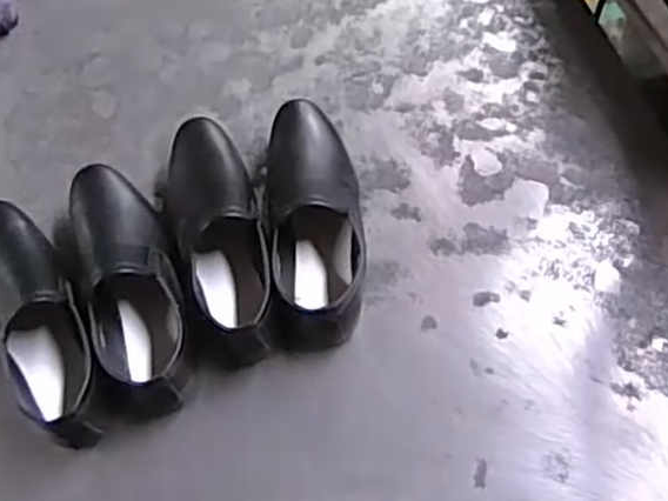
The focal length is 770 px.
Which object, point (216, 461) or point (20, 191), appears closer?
point (216, 461)

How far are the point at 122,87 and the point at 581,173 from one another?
0.57 m

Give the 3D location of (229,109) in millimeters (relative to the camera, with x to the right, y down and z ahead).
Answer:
(-128, -173, 949)

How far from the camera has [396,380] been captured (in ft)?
2.53

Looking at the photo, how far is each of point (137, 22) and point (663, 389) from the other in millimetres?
782

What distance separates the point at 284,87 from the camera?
0.96 meters

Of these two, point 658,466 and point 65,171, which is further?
point 65,171

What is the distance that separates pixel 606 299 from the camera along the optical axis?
801 mm

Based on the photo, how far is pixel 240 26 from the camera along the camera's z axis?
102.2 centimetres

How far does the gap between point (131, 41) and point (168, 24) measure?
5.6 cm

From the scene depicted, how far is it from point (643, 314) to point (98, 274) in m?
0.55

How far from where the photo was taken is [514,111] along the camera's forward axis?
927 millimetres

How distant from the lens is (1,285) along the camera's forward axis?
77.4cm

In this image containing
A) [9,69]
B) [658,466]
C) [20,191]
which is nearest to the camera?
[658,466]

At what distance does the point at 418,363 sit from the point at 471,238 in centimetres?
15.8

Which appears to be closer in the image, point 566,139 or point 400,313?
point 400,313

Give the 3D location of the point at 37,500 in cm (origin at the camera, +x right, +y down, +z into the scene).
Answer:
(-27.9, 23.5, 72.5)

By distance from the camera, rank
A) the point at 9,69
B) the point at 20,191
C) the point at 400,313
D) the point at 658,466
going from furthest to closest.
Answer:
the point at 9,69 → the point at 20,191 → the point at 400,313 → the point at 658,466

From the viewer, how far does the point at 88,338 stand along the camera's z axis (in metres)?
0.74

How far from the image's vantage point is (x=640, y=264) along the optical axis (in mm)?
823

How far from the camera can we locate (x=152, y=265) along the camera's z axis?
2.558ft

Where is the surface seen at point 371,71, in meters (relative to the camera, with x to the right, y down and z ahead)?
(0.047, -0.225, 0.968)

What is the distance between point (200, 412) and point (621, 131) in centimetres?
58.4
